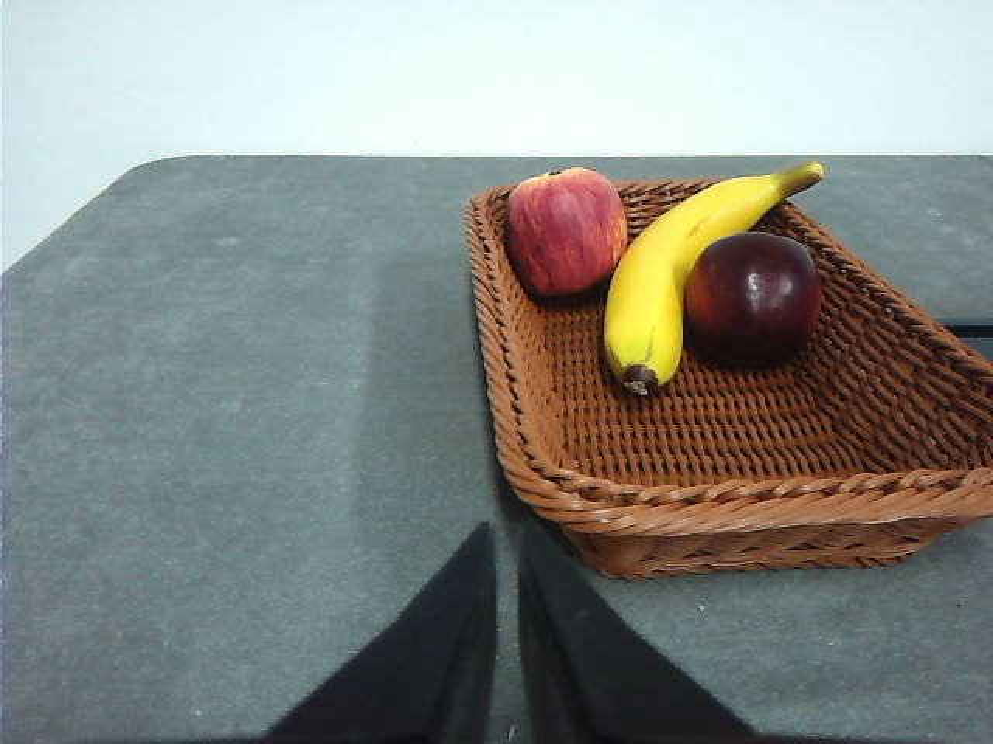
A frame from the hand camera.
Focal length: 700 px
is the red apple at pixel (567, 223) thinner than 9 cm across -> yep
Give me the depth of the wicker basket. -> 31.0 cm
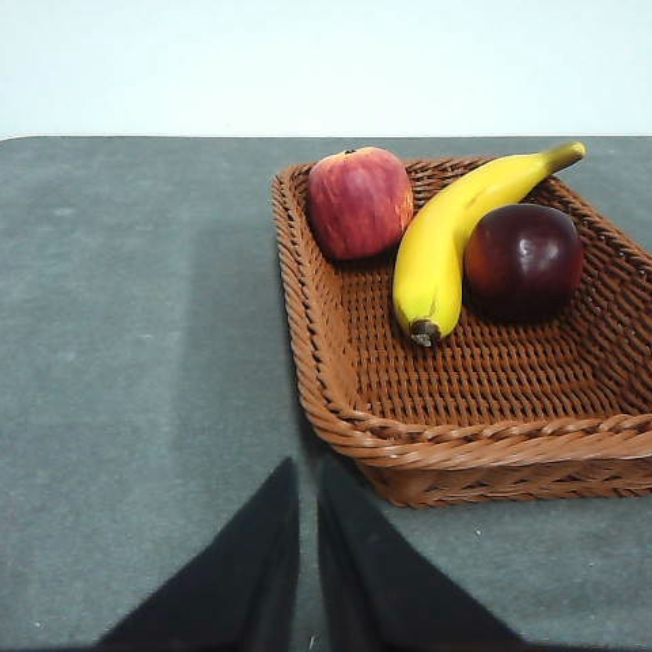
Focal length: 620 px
Give me the depth of the wicker basket. -> 31.0 cm
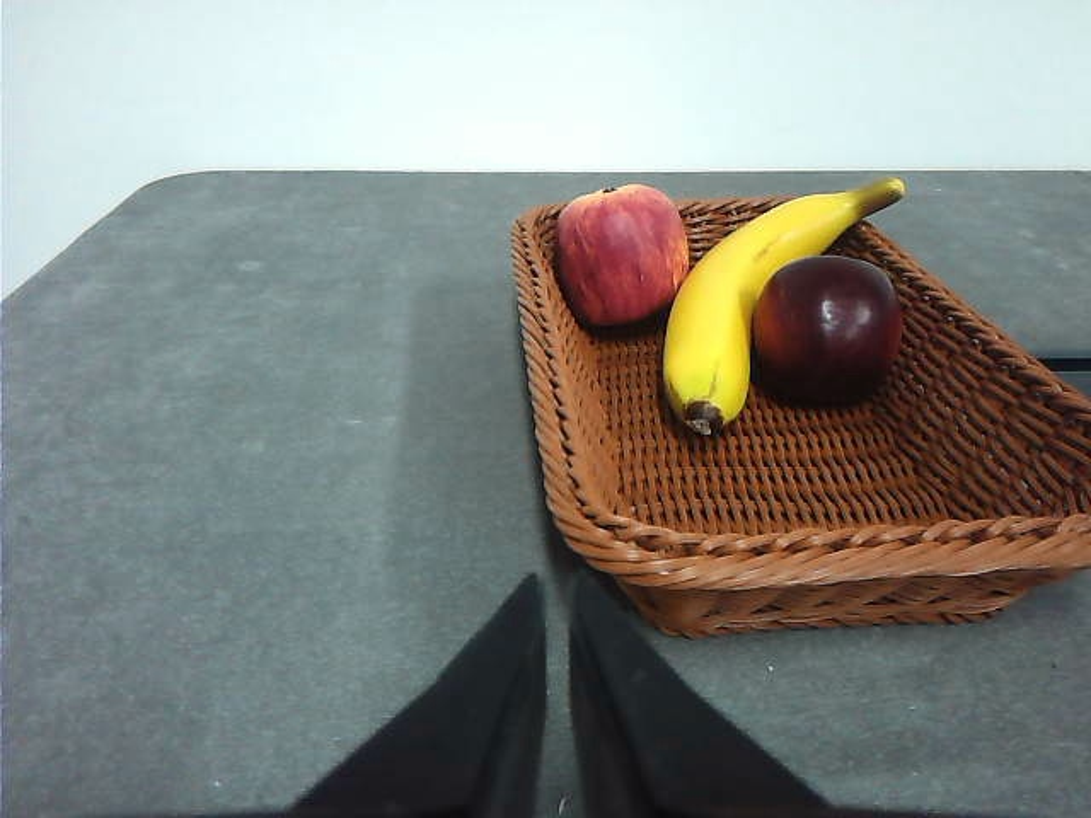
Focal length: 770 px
Give me the depth of the banana. -> 33.6 cm
